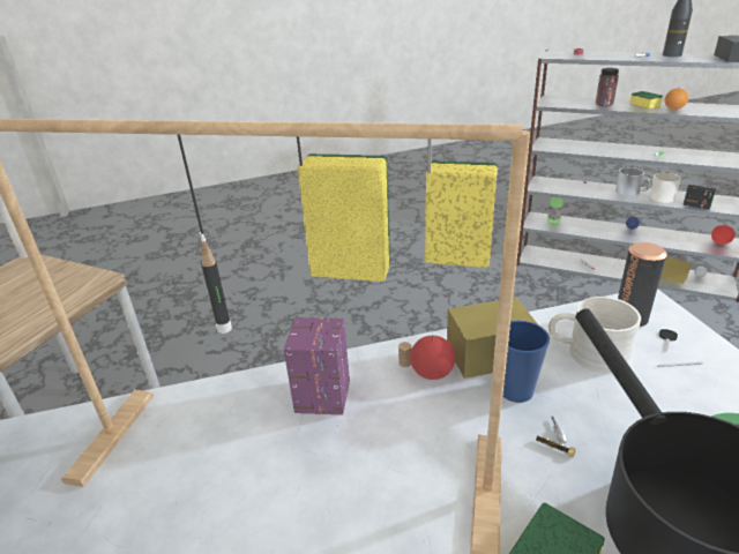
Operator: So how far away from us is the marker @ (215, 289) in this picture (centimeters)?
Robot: approx. 55 cm
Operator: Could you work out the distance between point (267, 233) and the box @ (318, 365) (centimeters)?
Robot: approx. 209 cm
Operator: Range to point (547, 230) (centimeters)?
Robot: approx. 222 cm
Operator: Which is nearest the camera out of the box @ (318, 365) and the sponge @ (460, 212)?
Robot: the sponge
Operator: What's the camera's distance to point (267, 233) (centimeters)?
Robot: approx. 272 cm
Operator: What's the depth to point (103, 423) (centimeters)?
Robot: approx. 72 cm
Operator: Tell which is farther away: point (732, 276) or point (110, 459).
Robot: point (732, 276)
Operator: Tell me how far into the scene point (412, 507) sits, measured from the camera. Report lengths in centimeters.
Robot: approx. 63 cm
